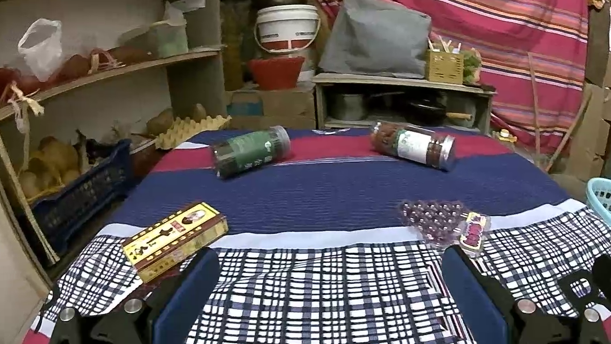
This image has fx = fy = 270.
For the cloth-covered table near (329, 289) versus the white-labelled jar near (412, 146), the deeper object is the white-labelled jar.
Seen from the camera, of the green-labelled jar near (250, 152) and the white bucket the further one is the white bucket.
The direct distance between the green-labelled jar near (250, 152) and the white-labelled jar near (412, 146) works out to 26 cm.
For the green-labelled jar near (250, 152), the width is 6 cm.
